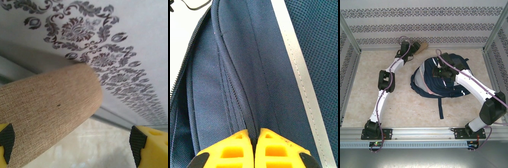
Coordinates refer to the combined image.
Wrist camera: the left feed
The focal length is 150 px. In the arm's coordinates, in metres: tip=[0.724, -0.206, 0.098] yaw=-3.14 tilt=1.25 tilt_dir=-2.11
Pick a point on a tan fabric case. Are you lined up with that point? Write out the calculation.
Tan fabric case: pixel (39, 103)
Going straight down, the gripper lands at: (32, 135)
Error right in the picture: about 0.000 m
Error up in the picture: about 0.025 m
Picture right, in the arm's axes = (cos(yaw), sin(yaw)) = (cos(-3.14), sin(-3.14)) = (-1.000, -0.002)
Picture up, in the arm's axes = (-sin(yaw), cos(yaw)) = (0.002, -1.000)
Move = error right * picture right + error up * picture up = 0.000 * (-1.000, -0.002) + 0.025 * (0.002, -1.000) = (0.000, -0.025) m
New position = tip + move = (0.724, -0.206) + (0.000, -0.025) = (0.724, -0.231) m
Length of the move = sqrt(0.000^2 + (-0.025)^2) = 0.025 m
Lined up (within 0.02 m)? 0.025 >= 0.02, so no
